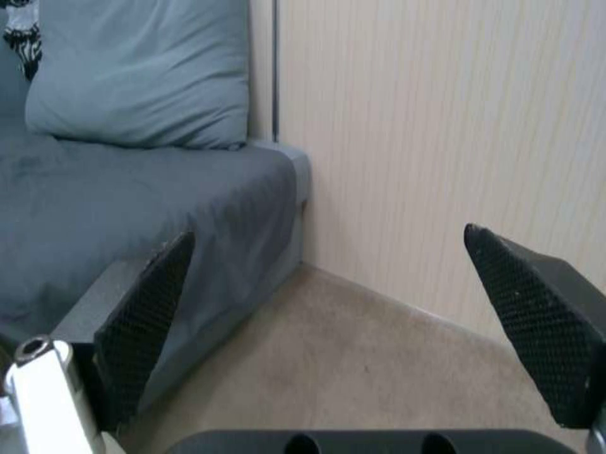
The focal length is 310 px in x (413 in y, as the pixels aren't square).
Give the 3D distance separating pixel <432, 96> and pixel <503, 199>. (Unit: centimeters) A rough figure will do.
~23 cm
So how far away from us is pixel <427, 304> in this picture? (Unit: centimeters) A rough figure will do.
~83 cm
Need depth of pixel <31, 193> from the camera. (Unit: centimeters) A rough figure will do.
~54 cm
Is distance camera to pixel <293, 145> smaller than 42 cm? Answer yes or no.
no
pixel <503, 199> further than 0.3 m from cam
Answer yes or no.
yes
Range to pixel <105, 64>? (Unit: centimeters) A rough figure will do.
~82 cm
